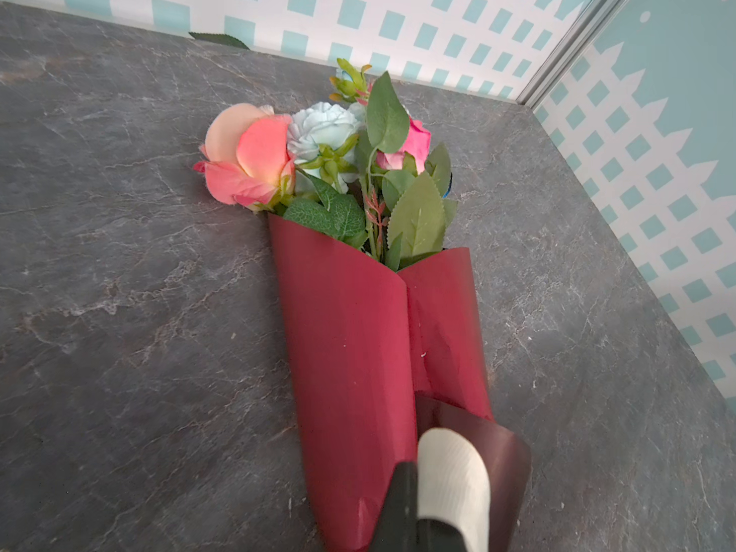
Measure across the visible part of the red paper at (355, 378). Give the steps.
True size ≈ 7.1 cm
Edges: (293, 388), (410, 371)
Size in pixels = √((410 - 293)² + (388 - 371)²) = 118 px
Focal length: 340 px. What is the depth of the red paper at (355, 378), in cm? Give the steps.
Depth = focal length · true size / size in pixels = 340 · 7.1 / 118 = 20.5 cm
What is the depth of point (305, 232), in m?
0.22
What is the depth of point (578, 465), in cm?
31.3
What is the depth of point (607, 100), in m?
0.60
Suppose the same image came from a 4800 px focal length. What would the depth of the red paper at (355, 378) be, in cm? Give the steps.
Depth = focal length · true size / size in pixels = 4800 · 7.1 / 118 = 288.8 cm
